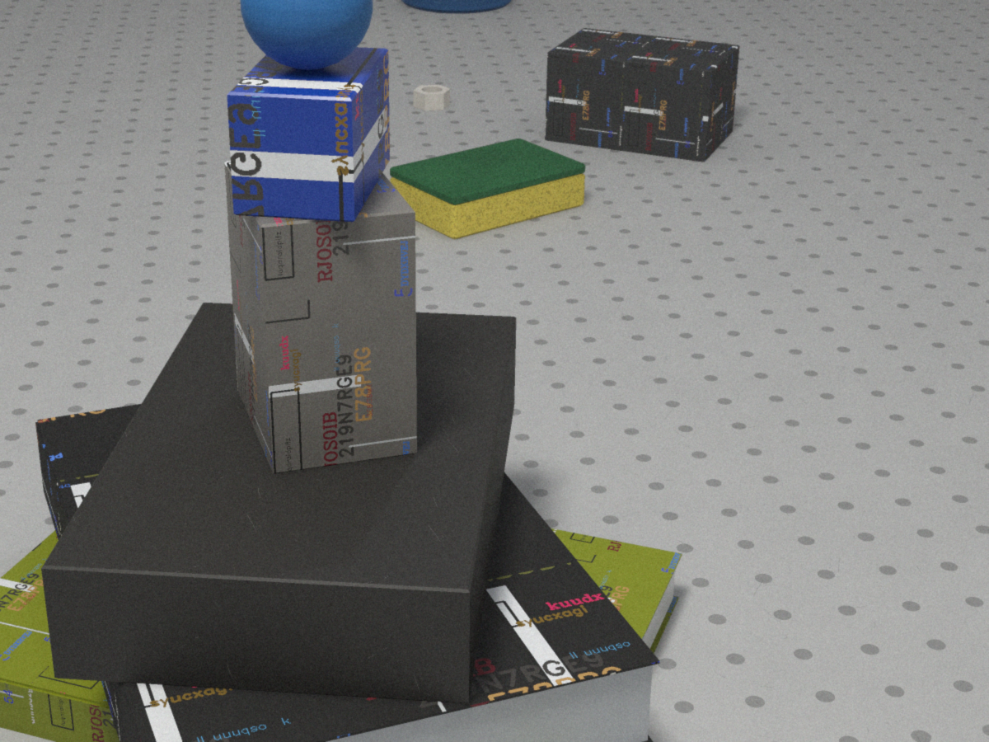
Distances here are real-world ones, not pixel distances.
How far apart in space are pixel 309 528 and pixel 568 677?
3.82 inches

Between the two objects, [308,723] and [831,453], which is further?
[831,453]

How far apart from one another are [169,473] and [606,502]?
0.810 feet

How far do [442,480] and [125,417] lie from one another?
19.1 cm

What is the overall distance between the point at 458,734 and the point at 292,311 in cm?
14.7

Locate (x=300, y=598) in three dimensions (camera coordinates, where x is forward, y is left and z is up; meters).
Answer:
(0.508, 0.060, -0.070)

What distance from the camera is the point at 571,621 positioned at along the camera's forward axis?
56.3 centimetres

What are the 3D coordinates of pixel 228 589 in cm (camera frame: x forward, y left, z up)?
(50.9, 8.2, -6.8)

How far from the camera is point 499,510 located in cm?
63.0

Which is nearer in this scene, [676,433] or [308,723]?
[308,723]

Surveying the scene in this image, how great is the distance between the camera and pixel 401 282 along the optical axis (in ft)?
1.802

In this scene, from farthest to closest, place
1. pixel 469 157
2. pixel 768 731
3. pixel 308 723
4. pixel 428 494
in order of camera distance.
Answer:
pixel 469 157 > pixel 768 731 > pixel 428 494 > pixel 308 723

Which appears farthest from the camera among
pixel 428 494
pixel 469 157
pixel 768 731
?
pixel 469 157

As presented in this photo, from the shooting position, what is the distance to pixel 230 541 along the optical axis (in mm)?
526

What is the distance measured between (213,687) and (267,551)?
0.048 meters

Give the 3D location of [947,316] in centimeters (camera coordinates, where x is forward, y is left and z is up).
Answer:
(94.5, -26.0, 3.1)

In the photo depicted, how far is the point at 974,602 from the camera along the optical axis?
680 mm

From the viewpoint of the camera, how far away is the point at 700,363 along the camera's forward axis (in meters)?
0.883

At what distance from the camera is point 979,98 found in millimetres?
1352

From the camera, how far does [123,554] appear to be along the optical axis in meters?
0.518

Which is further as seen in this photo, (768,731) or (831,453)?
(831,453)

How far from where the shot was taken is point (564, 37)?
151.3 cm

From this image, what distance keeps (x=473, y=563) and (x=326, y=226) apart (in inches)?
4.67
